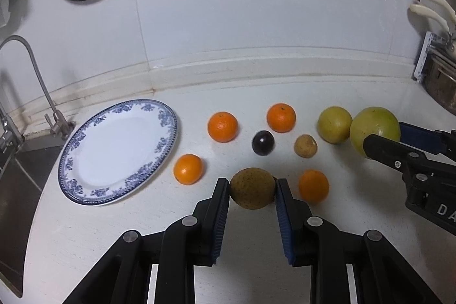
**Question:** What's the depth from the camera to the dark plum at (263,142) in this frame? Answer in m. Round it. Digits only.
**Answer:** 0.24

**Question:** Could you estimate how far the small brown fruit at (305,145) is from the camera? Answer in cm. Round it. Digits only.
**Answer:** 23

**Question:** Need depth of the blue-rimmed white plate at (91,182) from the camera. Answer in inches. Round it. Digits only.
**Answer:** 8

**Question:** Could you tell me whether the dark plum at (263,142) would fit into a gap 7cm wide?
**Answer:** Yes.

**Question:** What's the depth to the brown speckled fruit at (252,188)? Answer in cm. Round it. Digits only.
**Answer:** 11

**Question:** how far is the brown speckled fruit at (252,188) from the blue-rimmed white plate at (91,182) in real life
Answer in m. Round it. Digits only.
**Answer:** 0.24

